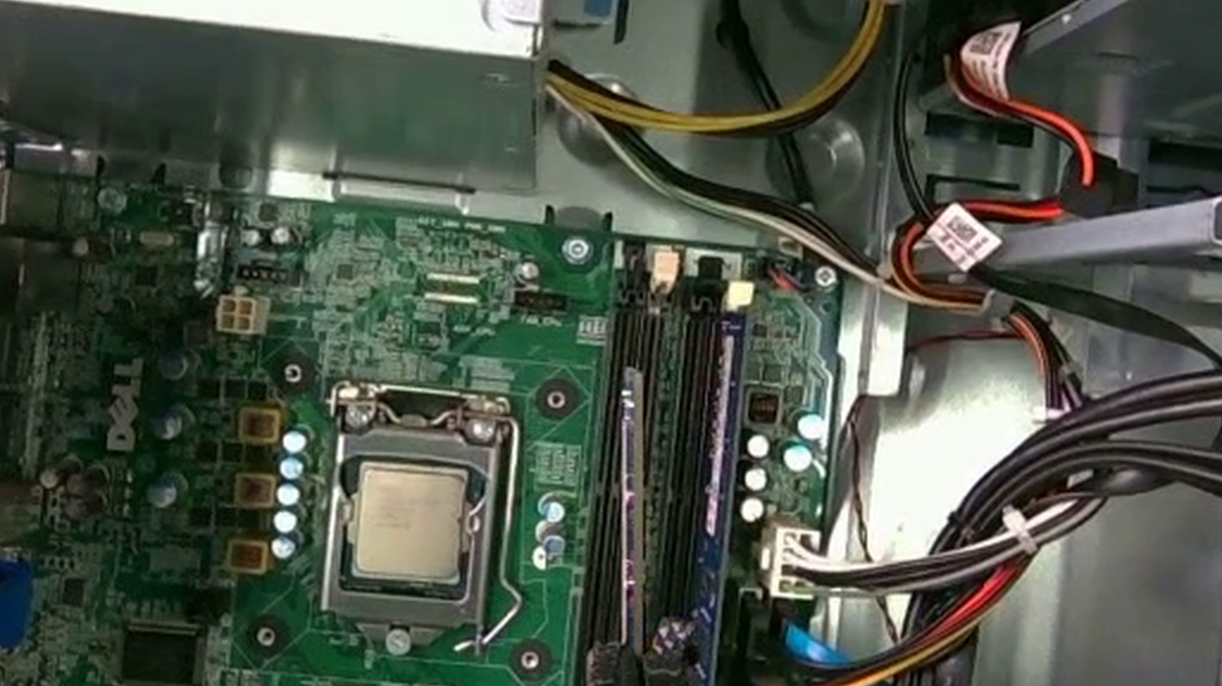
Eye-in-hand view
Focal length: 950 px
**Measure longest side of the CPU socket.
A: 72 millimeters B: 50 millimeters C: 154 millimeters D: 106 millimeters**
A

**Can you estimate how wide the CPU socket actually is?
A: 25 millimeters B: 49 millimeters C: 95 millimeters**
B

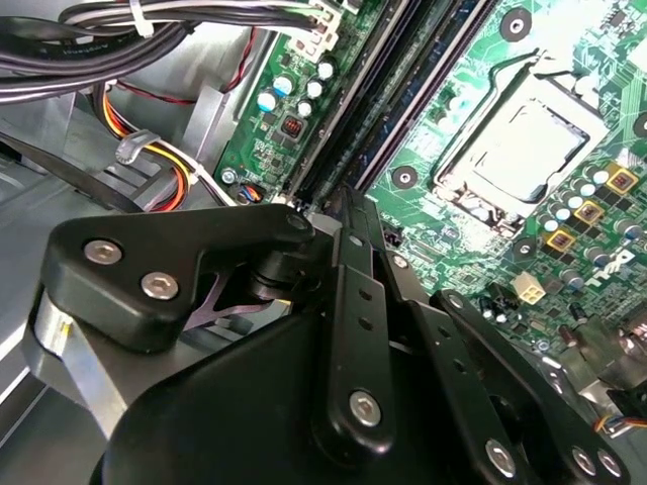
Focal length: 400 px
**Can you estimate how wide the processor socket actually is?
A: 52 millimeters B: 110 millimeters**
A

